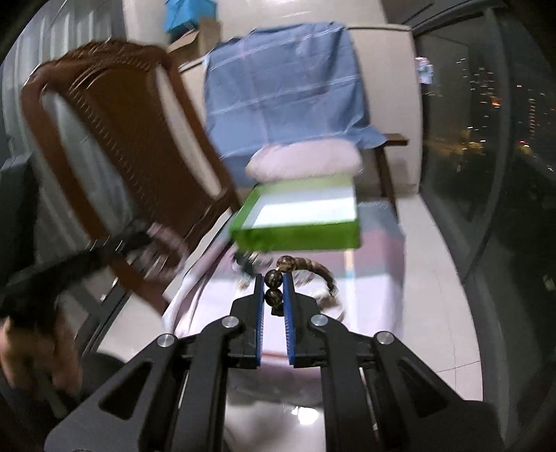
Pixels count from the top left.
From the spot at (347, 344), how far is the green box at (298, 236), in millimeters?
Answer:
360 millimeters
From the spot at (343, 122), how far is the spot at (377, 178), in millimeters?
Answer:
434 millimeters
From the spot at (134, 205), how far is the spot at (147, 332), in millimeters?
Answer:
819 millimeters
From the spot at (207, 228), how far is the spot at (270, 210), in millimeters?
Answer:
211 millimeters
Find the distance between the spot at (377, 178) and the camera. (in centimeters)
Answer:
124.1 centimeters
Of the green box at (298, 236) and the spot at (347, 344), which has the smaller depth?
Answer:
the spot at (347, 344)
